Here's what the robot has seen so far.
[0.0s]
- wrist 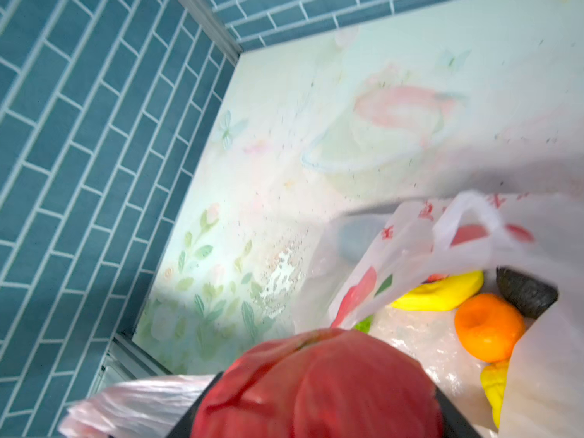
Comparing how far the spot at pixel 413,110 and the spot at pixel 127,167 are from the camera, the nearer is the spot at pixel 413,110.
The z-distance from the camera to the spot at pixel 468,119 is 36 centimetres.
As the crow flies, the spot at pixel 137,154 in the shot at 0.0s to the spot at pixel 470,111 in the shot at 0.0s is 65 centimetres.
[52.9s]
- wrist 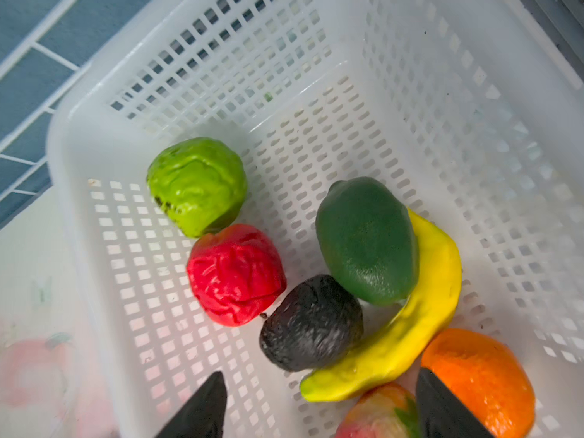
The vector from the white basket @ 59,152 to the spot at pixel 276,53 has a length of 17 centimetres.
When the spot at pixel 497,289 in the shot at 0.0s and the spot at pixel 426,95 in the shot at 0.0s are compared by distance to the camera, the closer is the spot at pixel 497,289 in the shot at 0.0s.
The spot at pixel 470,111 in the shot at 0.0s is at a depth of 36 centimetres.
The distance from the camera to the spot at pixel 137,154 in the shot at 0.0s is 62 centimetres.
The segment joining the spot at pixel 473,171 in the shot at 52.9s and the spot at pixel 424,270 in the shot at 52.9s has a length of 7 centimetres.
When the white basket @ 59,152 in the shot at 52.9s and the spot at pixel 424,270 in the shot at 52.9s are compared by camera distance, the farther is the white basket @ 59,152 in the shot at 52.9s.
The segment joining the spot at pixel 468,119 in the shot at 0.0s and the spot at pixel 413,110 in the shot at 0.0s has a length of 8 centimetres.
